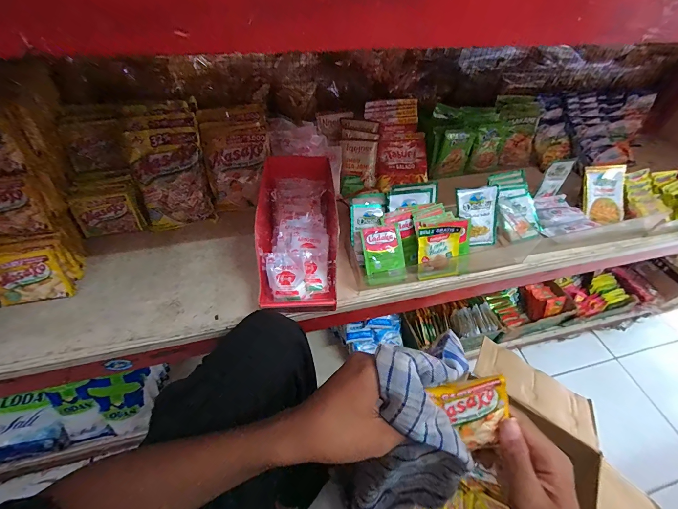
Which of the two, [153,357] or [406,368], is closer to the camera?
[406,368]

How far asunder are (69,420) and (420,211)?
2.870 feet

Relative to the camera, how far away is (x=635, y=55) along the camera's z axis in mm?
859

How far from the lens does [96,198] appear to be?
504 mm

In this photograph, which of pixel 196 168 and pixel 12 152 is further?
pixel 196 168

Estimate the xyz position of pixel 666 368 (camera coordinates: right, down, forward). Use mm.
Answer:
(1056, 368, 970)

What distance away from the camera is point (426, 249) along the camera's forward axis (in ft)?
1.581

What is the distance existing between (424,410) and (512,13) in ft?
0.976

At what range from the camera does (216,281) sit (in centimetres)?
47.9

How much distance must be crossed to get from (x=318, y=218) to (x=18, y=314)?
46.2 cm

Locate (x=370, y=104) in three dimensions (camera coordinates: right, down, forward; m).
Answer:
(0.065, -0.307, 0.618)

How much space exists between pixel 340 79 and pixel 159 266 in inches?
20.06

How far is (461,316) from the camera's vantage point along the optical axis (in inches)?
32.91

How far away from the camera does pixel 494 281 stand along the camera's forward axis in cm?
52.9

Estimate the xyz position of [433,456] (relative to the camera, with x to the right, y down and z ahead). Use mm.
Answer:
(92, 197, 293)

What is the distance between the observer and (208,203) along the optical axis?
554mm

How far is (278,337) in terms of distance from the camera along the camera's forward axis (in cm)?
40.0

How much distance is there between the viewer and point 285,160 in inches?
20.65

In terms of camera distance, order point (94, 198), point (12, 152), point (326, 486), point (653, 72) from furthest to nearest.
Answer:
point (653, 72)
point (326, 486)
point (94, 198)
point (12, 152)

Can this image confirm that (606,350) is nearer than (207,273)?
No

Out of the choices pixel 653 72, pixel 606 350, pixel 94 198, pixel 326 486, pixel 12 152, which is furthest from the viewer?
pixel 606 350

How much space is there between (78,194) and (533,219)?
81.4 centimetres

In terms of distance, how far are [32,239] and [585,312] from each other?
4.225 ft
